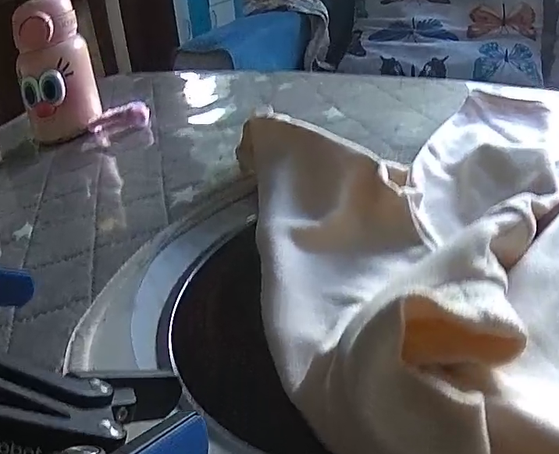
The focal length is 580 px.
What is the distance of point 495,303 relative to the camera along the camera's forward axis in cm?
18.6

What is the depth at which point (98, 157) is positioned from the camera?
1.710 feet

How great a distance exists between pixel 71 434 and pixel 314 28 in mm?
1747

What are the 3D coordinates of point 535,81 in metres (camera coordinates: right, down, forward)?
(0.677, -0.411, 1.437)

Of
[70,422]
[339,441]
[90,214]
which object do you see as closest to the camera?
[70,422]

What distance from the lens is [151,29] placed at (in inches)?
110.62

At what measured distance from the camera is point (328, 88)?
0.586 meters

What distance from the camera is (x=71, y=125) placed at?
577 mm

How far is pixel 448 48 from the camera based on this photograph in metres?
1.567

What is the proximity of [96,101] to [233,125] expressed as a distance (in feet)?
0.573

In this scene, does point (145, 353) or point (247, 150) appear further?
point (247, 150)

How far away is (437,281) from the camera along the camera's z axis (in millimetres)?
204

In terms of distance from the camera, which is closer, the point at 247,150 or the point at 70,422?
the point at 70,422

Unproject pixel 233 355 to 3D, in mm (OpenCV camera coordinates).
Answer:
(-22, 59, 267)

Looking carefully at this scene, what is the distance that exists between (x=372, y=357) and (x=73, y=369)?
0.170 meters

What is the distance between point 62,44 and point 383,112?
33.3 cm

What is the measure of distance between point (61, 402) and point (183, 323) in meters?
0.140

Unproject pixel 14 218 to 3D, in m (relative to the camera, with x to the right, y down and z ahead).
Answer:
(-0.220, -0.010, 0.443)

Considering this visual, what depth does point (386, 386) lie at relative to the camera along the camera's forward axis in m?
0.168

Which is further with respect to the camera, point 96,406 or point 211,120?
point 211,120

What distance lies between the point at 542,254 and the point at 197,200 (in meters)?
0.241

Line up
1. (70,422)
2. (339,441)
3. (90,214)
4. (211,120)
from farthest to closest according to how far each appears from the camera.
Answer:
1. (211,120)
2. (90,214)
3. (339,441)
4. (70,422)

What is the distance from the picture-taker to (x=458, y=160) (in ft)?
1.239
